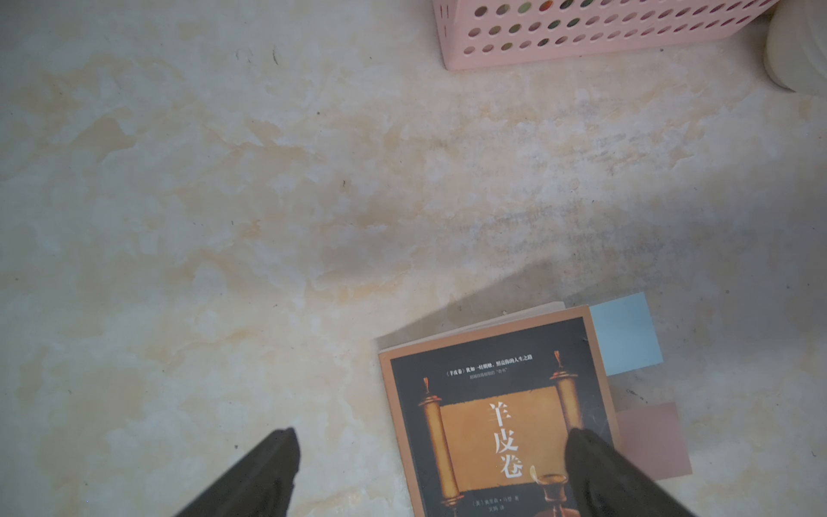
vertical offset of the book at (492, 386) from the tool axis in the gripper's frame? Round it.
The up/down offset of the book at (492, 386) from the tool axis, in the gripper's own frame, is 6 cm down.
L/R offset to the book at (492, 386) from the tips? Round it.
5 cm to the right, approximately.
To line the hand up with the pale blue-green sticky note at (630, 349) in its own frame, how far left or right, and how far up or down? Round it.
The gripper should go 16 cm to the right and 6 cm down.
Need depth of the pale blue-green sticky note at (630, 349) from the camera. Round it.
About 22 cm.
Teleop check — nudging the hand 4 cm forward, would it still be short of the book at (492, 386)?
yes
